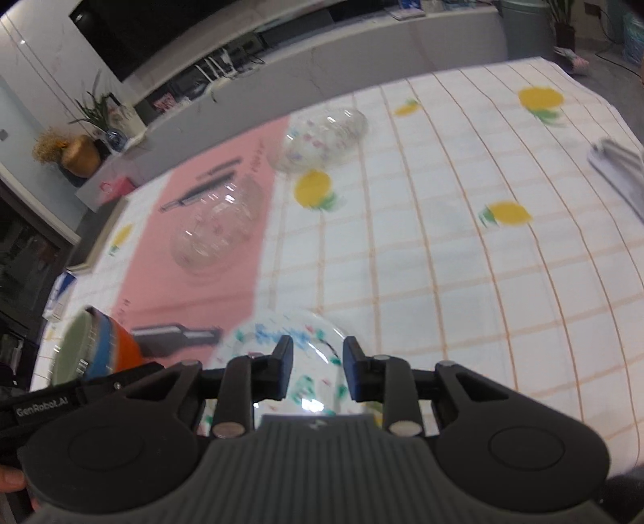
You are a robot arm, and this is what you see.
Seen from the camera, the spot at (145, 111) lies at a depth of 163 centimetres.
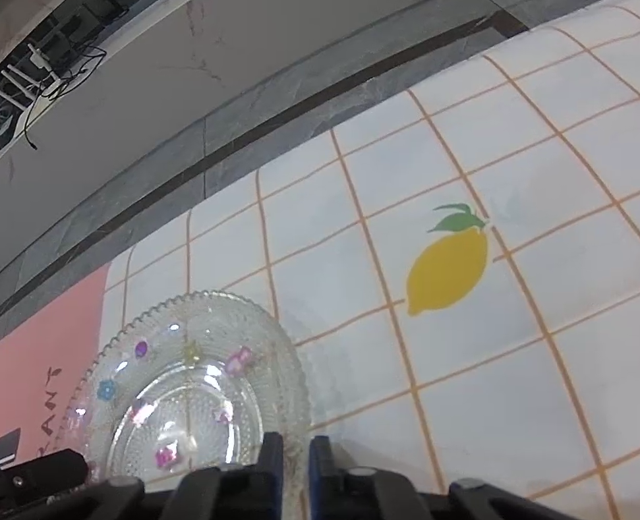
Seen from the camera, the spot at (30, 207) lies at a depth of 136 centimetres.
